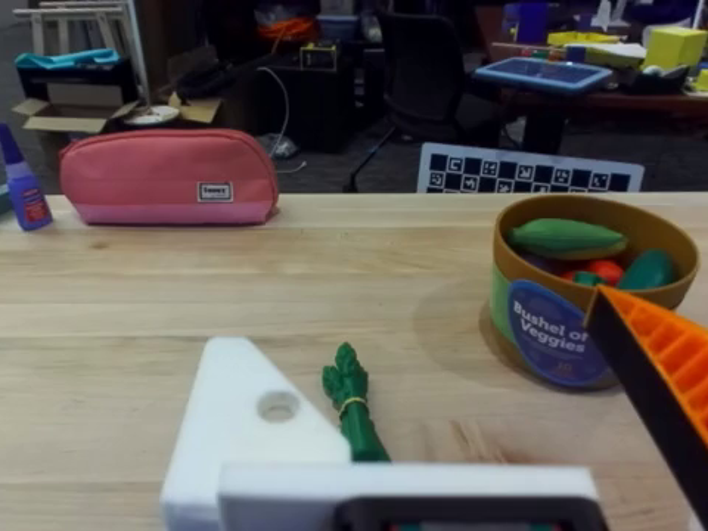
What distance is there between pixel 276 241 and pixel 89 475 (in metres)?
0.304

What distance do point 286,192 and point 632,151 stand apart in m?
2.169

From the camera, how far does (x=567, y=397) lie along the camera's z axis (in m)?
0.391

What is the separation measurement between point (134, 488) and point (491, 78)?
147.4 centimetres

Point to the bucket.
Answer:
[581, 301]

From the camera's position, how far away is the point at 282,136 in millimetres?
3404

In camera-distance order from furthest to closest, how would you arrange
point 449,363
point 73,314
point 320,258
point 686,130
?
point 686,130
point 320,258
point 73,314
point 449,363

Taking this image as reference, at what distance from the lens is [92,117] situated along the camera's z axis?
3.186 metres

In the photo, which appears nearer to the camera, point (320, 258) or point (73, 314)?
point (73, 314)

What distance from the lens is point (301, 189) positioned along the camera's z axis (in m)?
2.902

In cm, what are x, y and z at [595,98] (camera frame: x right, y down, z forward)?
(64.3, -44.7, 145.1)

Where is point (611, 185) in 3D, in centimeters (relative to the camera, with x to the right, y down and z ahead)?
(75.1, -23.4, 158.6)

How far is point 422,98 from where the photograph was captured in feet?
7.519

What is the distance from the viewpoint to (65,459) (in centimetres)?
33.8

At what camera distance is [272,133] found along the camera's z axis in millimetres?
3488

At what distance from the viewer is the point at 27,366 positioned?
41.2 cm

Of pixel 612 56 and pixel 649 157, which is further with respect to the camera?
pixel 649 157

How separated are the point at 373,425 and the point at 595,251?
8.65 inches
